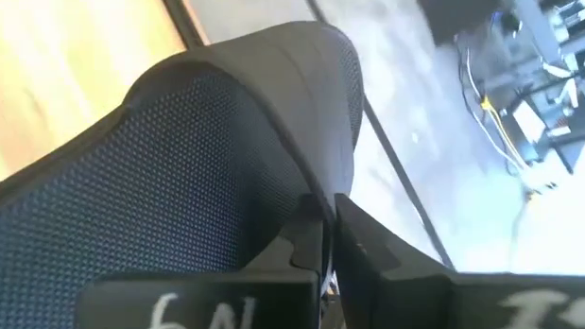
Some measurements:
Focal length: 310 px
Input: What distance separates the point at (524, 202) from the camera in feet? No need to be exact.
Output: Around 8 ft.
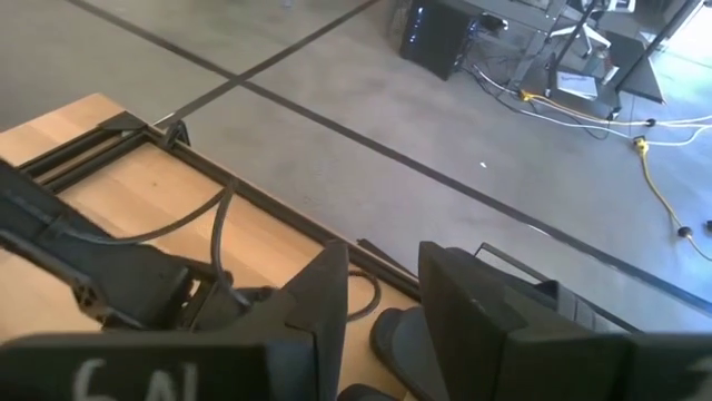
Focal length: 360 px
Input: What distance separates the point at (551, 78) from the camera in feet? No need to be exact.
Output: Around 9 ft.
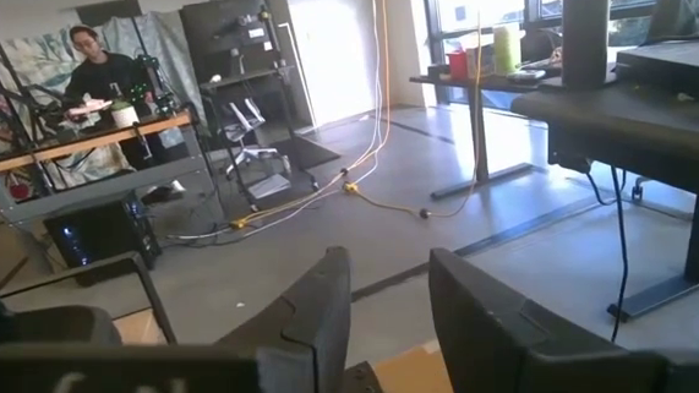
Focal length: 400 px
Input: What distance separates the point at (235, 7) from the camera in feet? No need to be exact.
Output: Around 9 ft.
